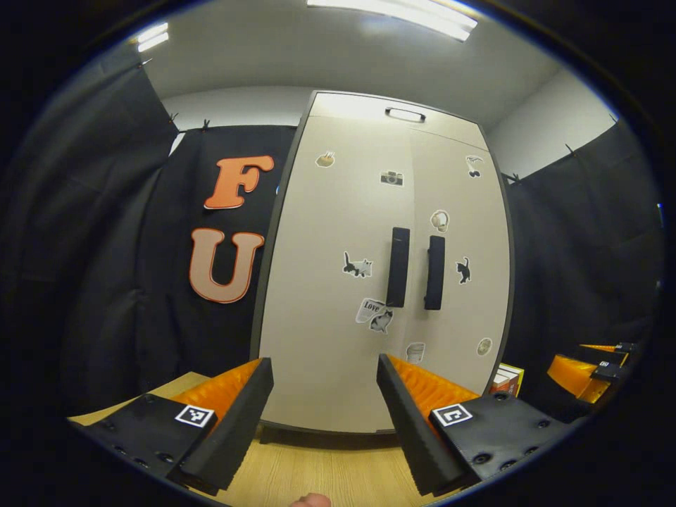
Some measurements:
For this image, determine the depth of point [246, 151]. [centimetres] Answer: About 100.1 centimetres.
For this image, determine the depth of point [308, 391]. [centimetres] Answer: About 33.8 centimetres.
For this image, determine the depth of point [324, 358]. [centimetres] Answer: About 35.4 centimetres.
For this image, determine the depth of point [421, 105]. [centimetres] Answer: About 51.1 centimetres.
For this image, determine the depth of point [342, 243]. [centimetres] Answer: About 40.1 centimetres.
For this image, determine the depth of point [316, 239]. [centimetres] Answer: About 40.4 centimetres.
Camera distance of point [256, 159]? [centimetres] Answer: Its depth is about 98.6 centimetres.
